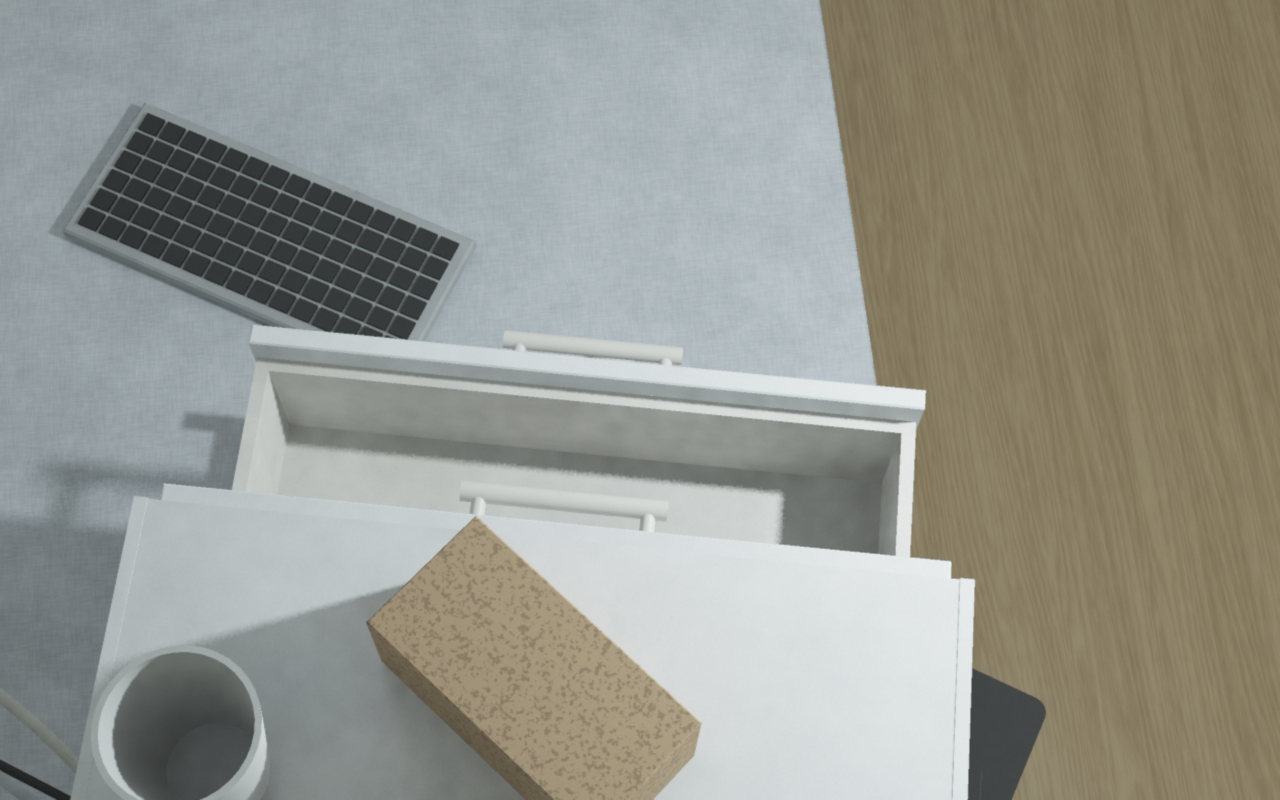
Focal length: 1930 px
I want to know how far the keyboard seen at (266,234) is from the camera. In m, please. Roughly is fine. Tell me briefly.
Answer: It's roughly 1.5 m from the lens.
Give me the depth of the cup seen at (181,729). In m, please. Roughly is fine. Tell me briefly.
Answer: 0.9 m from the camera.
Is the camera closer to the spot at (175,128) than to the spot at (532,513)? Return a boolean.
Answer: False
